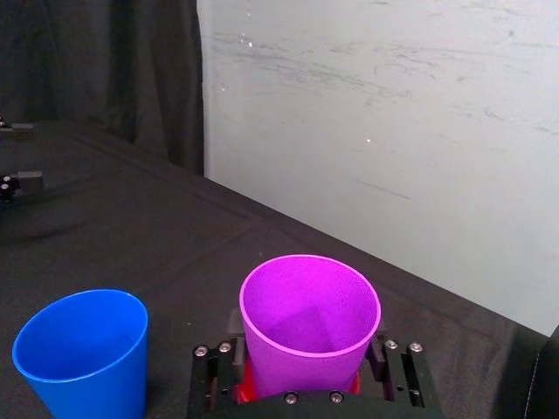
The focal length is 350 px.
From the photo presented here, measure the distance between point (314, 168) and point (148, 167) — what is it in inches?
13.91

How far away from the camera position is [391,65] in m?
0.595

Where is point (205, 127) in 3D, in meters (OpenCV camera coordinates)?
(-0.208, -0.237, 0.925)

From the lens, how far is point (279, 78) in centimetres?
73.9

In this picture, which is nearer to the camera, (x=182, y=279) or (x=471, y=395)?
(x=471, y=395)

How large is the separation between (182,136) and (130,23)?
10.58 inches

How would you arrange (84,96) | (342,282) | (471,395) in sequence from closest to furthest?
(342,282)
(471,395)
(84,96)

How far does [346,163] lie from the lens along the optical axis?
2.340 ft

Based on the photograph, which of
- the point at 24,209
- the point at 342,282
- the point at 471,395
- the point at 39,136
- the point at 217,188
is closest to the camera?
the point at 342,282

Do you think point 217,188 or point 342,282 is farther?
point 217,188

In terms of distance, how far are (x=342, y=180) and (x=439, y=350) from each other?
1.564 ft

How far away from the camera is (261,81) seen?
2.532 feet

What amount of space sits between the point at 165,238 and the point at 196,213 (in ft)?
0.221

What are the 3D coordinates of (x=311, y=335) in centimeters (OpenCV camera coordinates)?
(1.6, 6.7, 18.9)

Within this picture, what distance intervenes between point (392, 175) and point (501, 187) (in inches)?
7.19

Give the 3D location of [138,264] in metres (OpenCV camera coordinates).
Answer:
(-0.151, 0.052, 0.359)

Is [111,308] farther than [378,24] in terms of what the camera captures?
No

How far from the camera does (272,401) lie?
0.115 metres

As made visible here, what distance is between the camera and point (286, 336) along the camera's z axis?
18.9cm

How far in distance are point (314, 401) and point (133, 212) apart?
0.396 meters

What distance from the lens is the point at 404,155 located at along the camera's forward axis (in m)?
0.635

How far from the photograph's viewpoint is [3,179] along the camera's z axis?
0.303m

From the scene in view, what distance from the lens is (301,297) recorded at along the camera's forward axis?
18.2 centimetres
